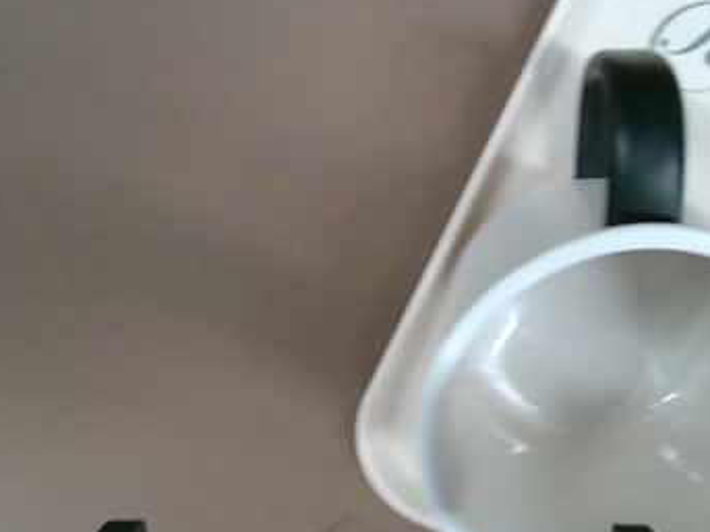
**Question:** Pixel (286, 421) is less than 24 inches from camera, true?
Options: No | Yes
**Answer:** Yes

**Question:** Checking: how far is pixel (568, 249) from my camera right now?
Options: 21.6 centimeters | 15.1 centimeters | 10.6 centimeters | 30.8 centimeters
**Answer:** 15.1 centimeters

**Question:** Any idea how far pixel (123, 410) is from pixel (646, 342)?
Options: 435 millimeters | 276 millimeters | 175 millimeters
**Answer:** 175 millimeters

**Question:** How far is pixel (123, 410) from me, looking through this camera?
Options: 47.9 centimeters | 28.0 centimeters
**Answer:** 28.0 centimeters

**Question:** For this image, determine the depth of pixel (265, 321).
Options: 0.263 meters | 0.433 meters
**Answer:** 0.263 meters

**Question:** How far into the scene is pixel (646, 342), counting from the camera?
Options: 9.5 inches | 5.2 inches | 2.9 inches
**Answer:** 9.5 inches

